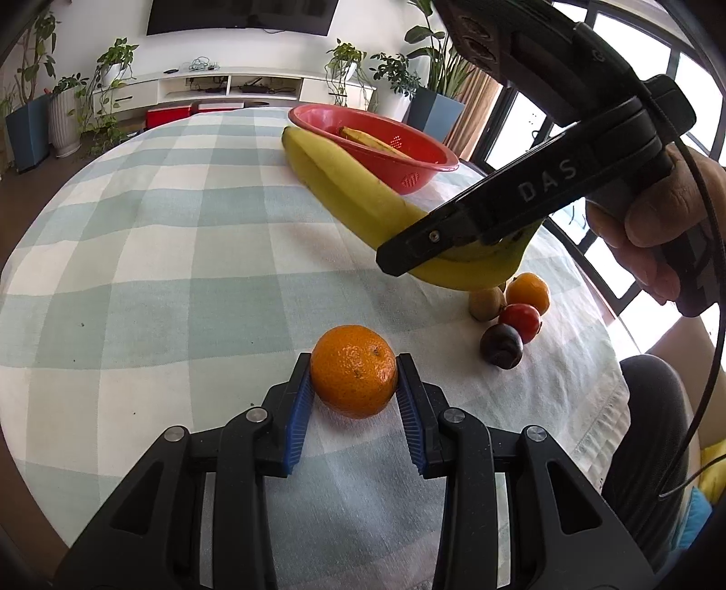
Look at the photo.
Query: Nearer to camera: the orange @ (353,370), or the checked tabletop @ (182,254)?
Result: The orange.
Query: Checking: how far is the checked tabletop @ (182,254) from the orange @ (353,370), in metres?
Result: 0.141 meters.
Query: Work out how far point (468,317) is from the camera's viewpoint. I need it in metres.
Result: 0.195 meters.
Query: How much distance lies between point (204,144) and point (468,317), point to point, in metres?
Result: 0.358 meters.
